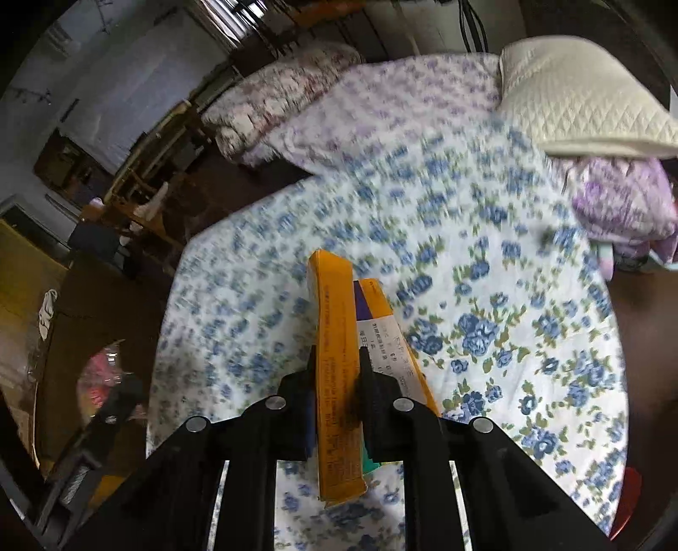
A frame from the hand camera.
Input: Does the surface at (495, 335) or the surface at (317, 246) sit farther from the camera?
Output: the surface at (317, 246)
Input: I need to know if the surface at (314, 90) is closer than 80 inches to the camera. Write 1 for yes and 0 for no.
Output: 1
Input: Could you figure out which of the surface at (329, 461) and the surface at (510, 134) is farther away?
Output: My answer is the surface at (510, 134).
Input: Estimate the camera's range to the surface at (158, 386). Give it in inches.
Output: Roughly 10.5 inches from the viewpoint.
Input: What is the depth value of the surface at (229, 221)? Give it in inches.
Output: Its depth is about 12.8 inches.
